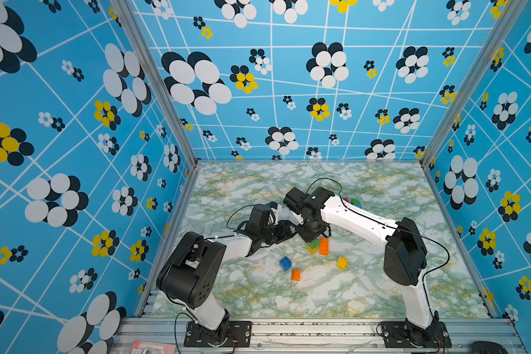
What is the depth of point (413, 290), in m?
0.55
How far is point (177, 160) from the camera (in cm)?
113.6
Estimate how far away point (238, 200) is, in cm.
108.3
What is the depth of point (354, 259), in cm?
90.9
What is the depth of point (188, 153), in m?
1.21
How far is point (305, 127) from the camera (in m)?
1.12
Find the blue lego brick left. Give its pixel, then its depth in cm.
(285, 263), 86.0 cm
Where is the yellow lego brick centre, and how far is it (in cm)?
(342, 262), 88.4 cm
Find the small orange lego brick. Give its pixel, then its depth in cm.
(296, 274), 84.9 cm
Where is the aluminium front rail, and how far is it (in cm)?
(345, 344), 73.9 cm
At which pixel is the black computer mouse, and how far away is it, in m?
(487, 352), 0.701 m
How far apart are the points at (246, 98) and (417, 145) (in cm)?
85.0
